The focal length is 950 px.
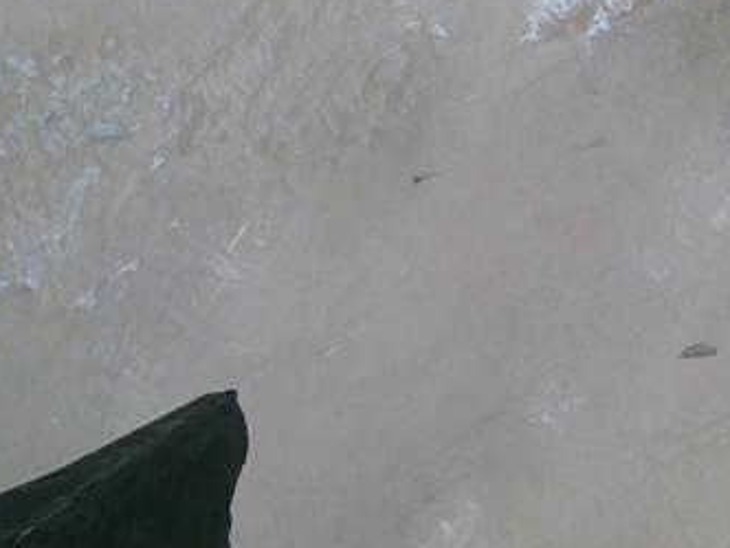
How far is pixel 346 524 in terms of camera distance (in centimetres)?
36.7

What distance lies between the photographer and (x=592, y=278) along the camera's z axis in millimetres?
344

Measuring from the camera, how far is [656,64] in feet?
1.07

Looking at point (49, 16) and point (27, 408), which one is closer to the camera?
point (49, 16)

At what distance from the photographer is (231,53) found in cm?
33.1

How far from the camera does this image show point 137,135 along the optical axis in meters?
0.34

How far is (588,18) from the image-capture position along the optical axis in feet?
1.06

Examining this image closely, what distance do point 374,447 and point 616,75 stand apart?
16.3 centimetres

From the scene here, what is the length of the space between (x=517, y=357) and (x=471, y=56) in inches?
4.38

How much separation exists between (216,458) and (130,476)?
1.05 inches

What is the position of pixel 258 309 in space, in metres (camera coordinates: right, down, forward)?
(-0.035, 0.012, 0.350)

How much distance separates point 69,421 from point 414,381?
0.12 meters

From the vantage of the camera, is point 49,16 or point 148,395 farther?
point 148,395

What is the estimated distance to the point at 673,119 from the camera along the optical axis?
33.0 cm

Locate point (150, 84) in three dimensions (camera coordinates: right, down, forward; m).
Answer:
(-0.068, -0.063, 0.334)

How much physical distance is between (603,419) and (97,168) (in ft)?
0.66

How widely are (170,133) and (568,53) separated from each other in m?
0.14

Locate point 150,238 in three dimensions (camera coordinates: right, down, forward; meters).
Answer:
(-0.070, -0.012, 0.346)

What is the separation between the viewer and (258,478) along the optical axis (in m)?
0.36

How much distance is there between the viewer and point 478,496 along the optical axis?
0.36 metres

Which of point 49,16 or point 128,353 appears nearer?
point 49,16
